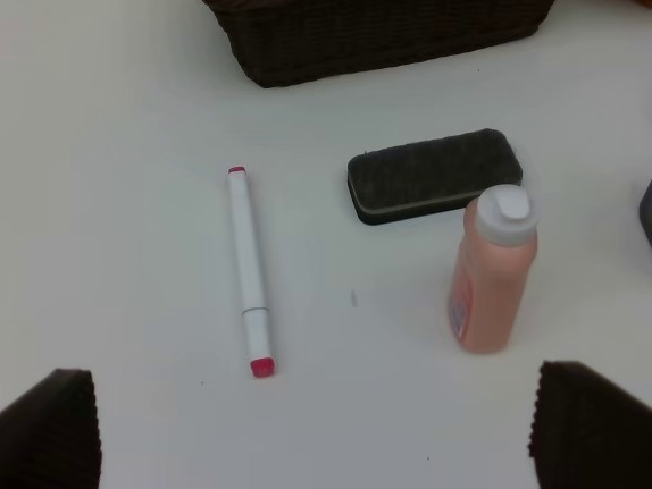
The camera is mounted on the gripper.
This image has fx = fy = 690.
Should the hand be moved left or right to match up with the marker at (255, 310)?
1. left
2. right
1
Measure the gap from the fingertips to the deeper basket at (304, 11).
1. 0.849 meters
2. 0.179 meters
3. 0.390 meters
3
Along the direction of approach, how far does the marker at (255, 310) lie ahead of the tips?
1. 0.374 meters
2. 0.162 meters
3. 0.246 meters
3
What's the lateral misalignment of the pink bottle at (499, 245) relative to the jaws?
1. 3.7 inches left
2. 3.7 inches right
2
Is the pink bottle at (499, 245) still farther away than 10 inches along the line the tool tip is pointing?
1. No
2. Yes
1
